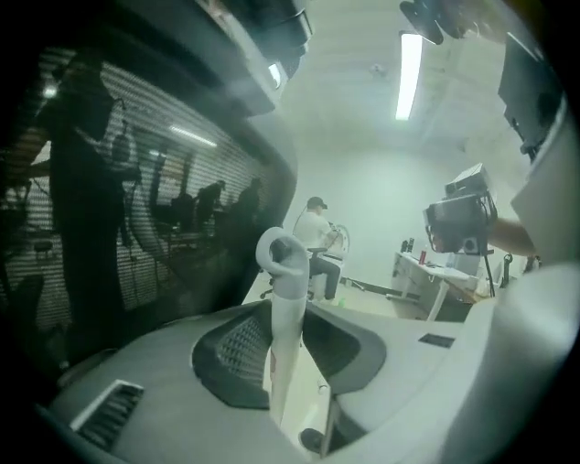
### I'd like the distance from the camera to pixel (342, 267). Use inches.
approx. 73.3 inches

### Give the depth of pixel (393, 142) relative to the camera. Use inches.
approx. 71.6 inches

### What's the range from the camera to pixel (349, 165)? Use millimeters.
approx. 2210 millimeters

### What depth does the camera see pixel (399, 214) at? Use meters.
approx. 1.873 meters

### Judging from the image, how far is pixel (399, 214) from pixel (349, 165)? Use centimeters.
approx. 119.5 centimeters

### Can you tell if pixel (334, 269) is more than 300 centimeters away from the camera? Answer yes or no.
no

